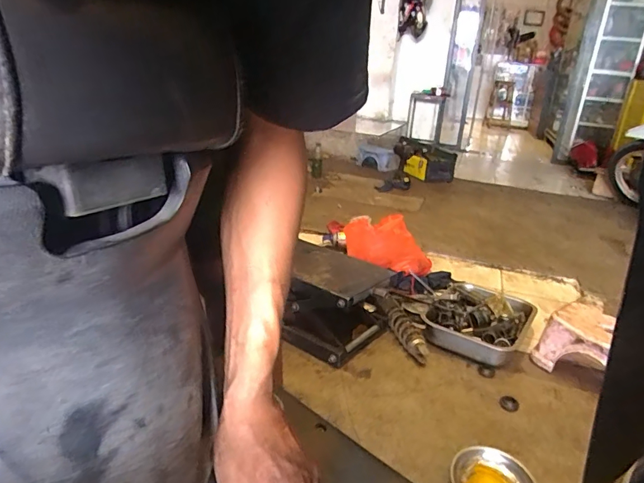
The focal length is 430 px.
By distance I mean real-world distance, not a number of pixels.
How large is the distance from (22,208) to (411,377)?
94.9 cm

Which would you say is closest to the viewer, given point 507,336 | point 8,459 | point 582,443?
point 8,459

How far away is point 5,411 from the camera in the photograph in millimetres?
218

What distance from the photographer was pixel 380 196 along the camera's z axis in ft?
8.655

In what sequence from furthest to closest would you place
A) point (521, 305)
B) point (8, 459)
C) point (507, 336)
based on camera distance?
point (521, 305)
point (507, 336)
point (8, 459)

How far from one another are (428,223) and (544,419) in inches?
51.48

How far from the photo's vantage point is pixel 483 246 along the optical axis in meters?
1.832

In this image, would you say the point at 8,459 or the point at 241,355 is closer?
the point at 8,459

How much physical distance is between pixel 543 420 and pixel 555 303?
2.053ft

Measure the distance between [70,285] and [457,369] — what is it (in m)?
0.985

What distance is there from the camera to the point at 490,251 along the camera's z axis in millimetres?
1776

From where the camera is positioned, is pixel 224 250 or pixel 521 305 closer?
pixel 224 250

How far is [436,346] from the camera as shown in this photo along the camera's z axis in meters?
1.104

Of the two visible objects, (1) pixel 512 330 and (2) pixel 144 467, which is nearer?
(2) pixel 144 467

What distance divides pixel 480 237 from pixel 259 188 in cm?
171.6

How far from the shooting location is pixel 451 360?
41.98 inches

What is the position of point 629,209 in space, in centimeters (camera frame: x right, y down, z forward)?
(177.8, -18.6, 234.5)

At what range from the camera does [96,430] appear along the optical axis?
0.249m

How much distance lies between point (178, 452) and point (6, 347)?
133 mm

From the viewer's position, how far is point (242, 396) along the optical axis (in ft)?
1.129

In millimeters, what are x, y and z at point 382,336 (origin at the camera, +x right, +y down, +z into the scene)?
(168, 260, 1171)

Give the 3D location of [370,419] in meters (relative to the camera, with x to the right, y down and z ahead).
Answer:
(0.108, 0.384, 0.928)

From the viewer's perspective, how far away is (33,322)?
215 mm
